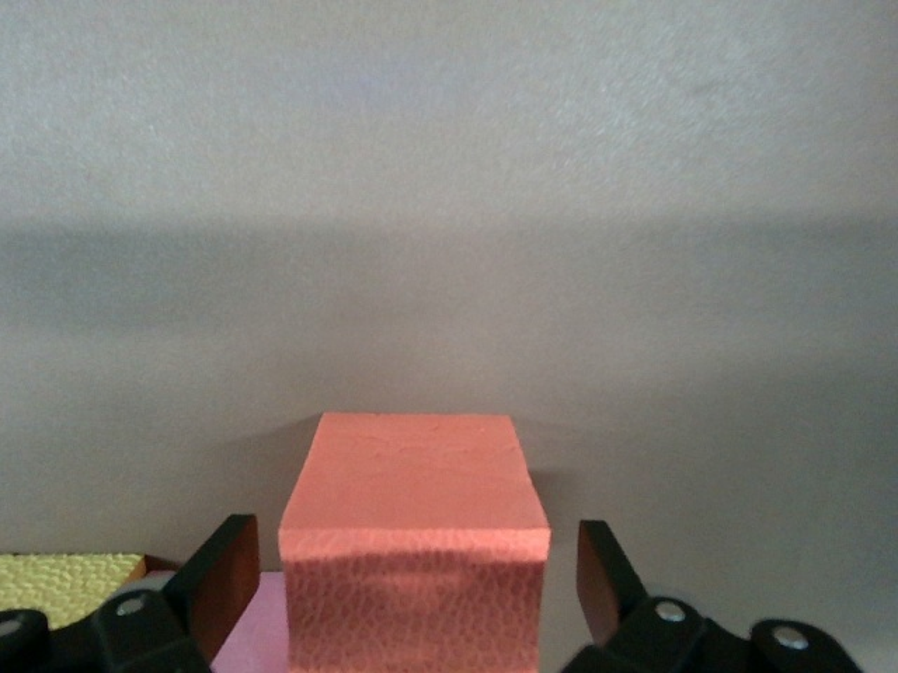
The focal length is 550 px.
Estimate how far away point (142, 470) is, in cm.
17.4
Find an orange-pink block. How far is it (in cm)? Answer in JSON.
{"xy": [413, 536], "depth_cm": 11.3}
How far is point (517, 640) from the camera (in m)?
0.12
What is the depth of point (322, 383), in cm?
16.8
